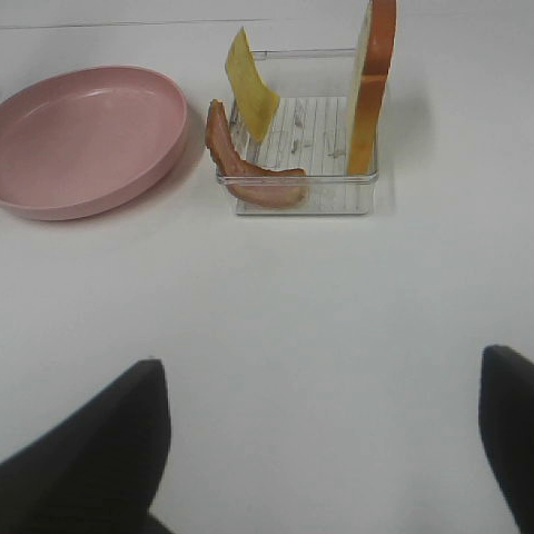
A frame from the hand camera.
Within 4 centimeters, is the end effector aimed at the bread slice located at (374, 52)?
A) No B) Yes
A)
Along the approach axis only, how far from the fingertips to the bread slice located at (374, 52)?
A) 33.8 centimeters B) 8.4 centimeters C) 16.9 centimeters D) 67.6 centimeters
A)
